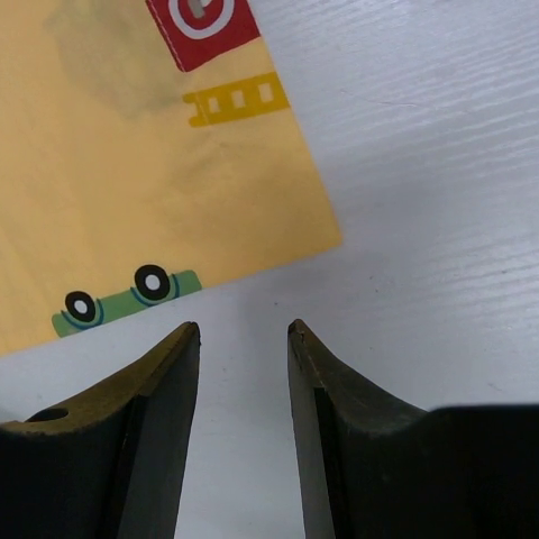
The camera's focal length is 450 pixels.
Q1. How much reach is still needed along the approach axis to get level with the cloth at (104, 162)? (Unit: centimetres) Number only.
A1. 7.4

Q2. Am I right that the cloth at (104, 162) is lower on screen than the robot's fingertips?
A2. no

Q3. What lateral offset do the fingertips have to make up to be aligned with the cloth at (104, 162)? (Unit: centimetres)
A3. left by 5.9

